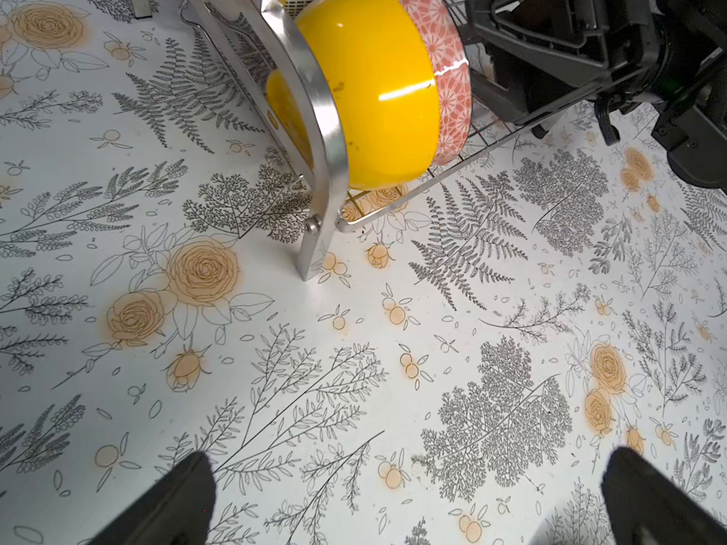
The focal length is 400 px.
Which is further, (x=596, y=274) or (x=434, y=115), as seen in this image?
(x=596, y=274)

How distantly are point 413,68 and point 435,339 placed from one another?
17.7 centimetres

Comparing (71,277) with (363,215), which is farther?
(363,215)

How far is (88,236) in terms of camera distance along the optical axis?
248 millimetres

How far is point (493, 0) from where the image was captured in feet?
0.658

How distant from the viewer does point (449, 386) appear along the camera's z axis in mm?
285

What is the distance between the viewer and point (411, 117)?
0.198 m

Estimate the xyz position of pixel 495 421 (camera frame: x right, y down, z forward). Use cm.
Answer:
(9.5, 9.8, 28.6)

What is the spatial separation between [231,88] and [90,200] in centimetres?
12.6

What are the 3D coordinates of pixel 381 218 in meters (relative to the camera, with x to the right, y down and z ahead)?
(0.016, -0.041, 0.318)

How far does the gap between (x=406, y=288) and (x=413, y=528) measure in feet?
0.462

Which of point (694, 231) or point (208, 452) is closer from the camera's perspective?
point (208, 452)

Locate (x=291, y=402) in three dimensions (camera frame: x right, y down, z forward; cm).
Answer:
(-4.1, 7.1, 25.0)

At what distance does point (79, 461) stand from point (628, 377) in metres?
0.390

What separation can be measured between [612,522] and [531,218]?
32.1 cm

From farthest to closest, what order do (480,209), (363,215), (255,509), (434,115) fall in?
(480,209)
(363,215)
(255,509)
(434,115)

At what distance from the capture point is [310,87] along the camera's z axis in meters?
0.162

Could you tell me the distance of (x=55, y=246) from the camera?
0.241m

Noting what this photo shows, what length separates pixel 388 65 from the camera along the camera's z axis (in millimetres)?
189

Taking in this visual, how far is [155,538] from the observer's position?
0.282 ft

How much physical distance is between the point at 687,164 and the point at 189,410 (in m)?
0.347

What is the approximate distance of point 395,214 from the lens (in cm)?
32.4

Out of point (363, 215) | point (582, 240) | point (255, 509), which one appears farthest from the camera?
point (582, 240)
